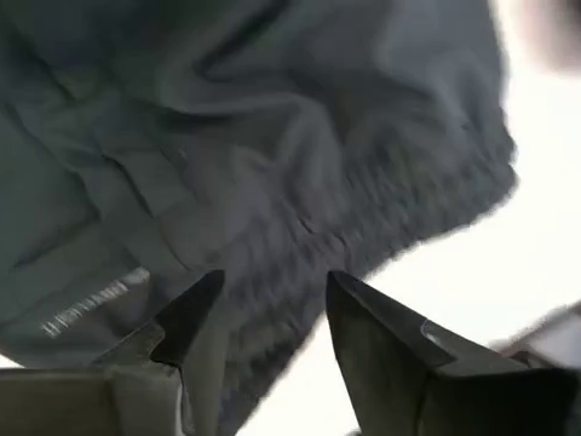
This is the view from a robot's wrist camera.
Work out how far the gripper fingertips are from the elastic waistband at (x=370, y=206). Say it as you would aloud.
twelve centimetres

